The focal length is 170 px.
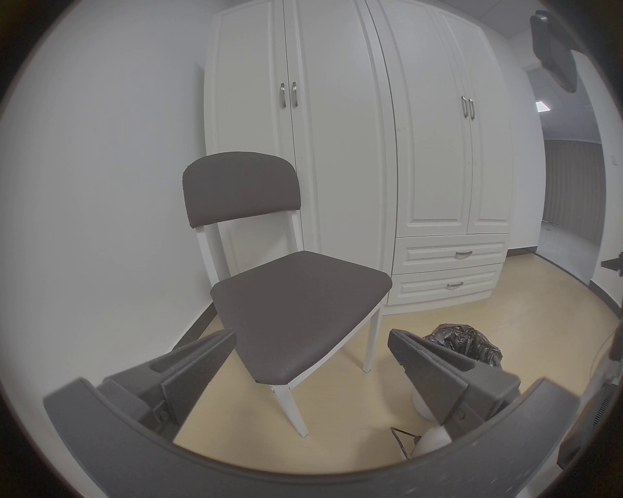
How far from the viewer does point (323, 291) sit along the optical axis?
37.5 cm

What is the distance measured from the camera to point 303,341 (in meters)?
0.247

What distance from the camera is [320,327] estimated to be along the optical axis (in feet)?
0.903

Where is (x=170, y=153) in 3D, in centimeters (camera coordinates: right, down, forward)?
(-67.4, -46.2, 58.6)

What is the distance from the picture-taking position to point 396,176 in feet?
1.934

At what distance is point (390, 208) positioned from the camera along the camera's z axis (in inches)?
25.12

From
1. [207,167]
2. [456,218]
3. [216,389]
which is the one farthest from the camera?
[456,218]

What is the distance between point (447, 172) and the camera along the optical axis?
1.821 ft

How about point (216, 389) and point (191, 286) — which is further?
point (191, 286)

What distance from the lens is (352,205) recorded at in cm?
64.8

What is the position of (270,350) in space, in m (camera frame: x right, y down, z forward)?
(-0.062, 0.155, 0.229)

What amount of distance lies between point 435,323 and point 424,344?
948mm

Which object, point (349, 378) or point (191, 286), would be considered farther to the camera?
point (191, 286)

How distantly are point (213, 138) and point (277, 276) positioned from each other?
0.660m

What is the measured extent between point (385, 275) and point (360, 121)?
0.566m

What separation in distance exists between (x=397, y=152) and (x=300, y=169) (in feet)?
1.269

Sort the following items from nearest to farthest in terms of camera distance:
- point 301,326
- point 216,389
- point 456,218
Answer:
point 301,326
point 216,389
point 456,218

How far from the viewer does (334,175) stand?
0.613 metres

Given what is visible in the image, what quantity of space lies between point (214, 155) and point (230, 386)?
2.698ft

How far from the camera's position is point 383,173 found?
1.942 ft

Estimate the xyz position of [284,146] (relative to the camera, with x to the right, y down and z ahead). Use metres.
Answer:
(-0.104, -0.399, 0.586)

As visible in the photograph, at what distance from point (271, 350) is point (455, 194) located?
88.2cm
